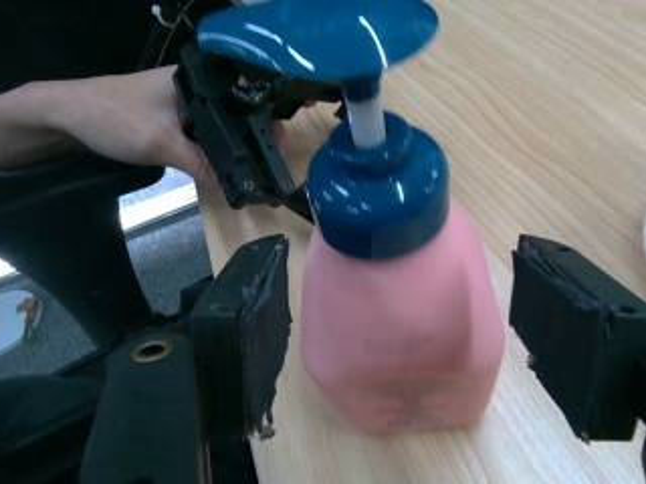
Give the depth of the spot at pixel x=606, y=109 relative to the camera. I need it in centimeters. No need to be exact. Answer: 29 centimeters.
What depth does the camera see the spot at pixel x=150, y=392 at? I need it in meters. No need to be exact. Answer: 0.06 meters.
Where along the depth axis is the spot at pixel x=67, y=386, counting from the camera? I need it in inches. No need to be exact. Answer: 12 inches.
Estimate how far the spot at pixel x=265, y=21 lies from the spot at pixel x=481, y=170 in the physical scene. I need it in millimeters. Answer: 230 millimeters.
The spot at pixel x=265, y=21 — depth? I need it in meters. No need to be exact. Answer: 0.08 meters.
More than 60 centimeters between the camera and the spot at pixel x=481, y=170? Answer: No.
